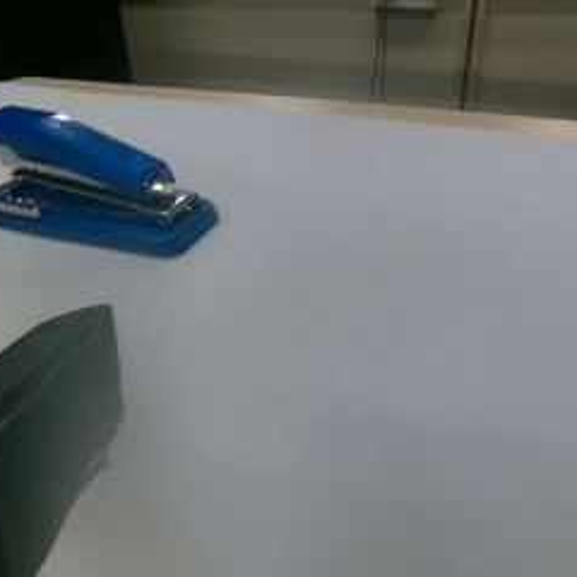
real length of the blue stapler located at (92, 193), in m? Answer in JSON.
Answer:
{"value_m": 0.12}
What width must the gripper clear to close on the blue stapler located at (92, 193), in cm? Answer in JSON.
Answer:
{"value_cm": 6}
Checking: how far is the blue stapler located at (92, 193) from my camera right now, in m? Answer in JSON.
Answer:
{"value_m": 0.28}
